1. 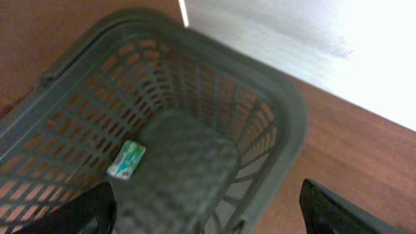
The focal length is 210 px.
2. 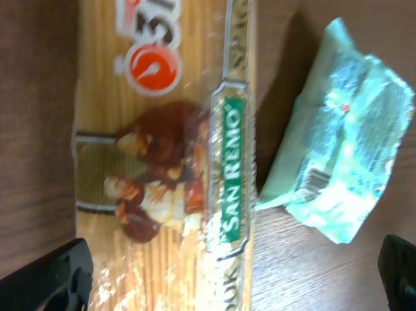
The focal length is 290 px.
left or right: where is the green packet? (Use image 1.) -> left
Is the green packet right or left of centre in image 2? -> right
